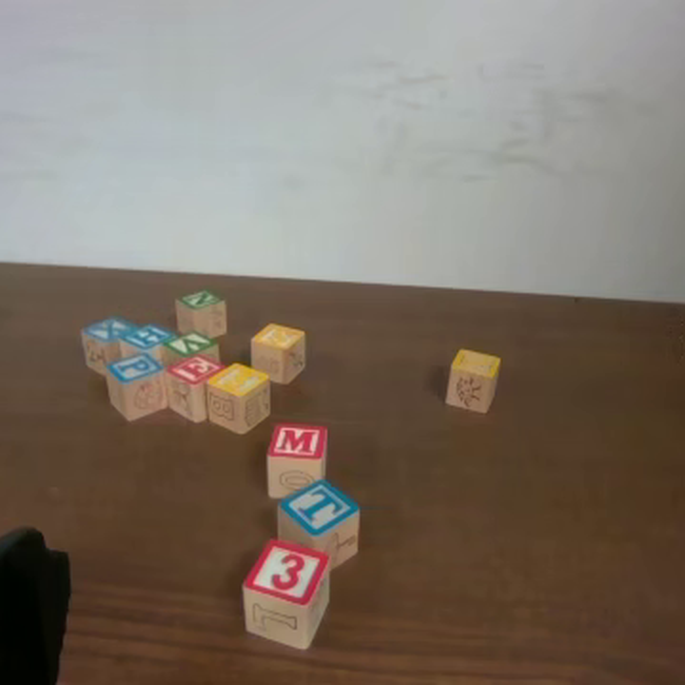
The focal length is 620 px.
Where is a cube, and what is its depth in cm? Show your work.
Position in the image: (236, 392)
Opposite edges: (238, 364), (238, 432)
Span in the image = 432 - 364 = 68 px
True span ≈ 4.6 cm
Distance = focal length · true span / span in the image = 620 · 4.6 / 68 = 41.9 cm
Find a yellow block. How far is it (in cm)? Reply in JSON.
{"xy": [472, 362], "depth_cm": 44.2}
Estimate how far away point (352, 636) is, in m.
0.278
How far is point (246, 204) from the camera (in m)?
0.605
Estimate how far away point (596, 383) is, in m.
0.483
